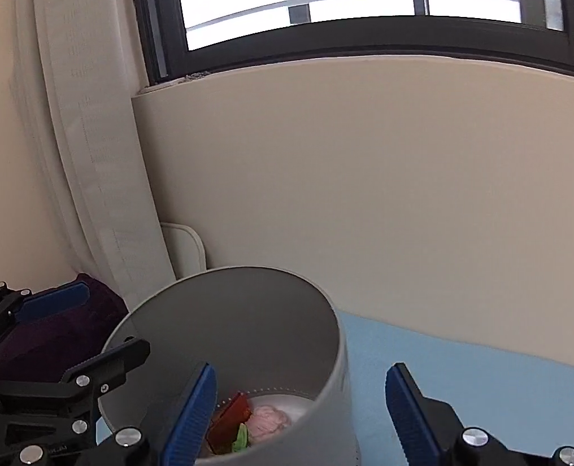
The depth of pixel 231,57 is 0.646 m.
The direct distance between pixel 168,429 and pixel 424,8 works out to 0.720 m.
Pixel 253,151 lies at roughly 0.641 m from the camera.
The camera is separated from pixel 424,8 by 0.524 m.
